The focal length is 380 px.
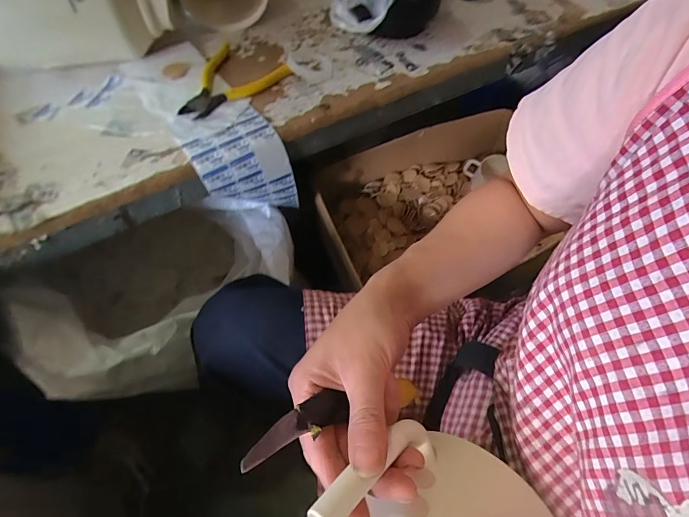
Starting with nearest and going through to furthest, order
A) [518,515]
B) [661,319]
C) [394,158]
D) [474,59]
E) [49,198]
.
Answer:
[661,319] → [518,515] → [49,198] → [474,59] → [394,158]

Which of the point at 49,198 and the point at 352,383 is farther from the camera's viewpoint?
the point at 49,198

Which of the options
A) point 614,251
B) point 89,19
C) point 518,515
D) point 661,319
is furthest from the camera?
point 89,19

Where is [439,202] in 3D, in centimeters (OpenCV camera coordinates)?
(18.3, -10.8, 72.3)

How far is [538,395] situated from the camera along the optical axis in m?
0.248

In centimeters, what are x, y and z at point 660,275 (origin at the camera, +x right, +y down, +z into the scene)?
(14.8, 0.8, 17.6)

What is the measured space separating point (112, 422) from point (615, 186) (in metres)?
0.858

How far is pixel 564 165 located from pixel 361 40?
1.388 ft

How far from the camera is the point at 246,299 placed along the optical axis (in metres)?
0.411

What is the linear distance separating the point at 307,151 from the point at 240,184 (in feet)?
0.336

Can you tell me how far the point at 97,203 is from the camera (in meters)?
0.395

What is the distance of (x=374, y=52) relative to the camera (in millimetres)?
580

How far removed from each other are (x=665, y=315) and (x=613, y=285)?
0.025 m

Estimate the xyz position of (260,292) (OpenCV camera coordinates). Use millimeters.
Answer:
(-95, 38, 428)

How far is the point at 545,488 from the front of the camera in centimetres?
24.6

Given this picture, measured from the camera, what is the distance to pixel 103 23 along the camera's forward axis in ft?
1.557

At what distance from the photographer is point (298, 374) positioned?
0.254 metres

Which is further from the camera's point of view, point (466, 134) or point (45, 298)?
point (466, 134)

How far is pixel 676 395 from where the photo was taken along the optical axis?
0.166m

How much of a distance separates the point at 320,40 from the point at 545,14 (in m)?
0.399

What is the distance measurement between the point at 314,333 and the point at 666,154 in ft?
1.006

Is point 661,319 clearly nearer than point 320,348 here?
Yes

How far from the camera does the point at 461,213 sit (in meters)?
0.360
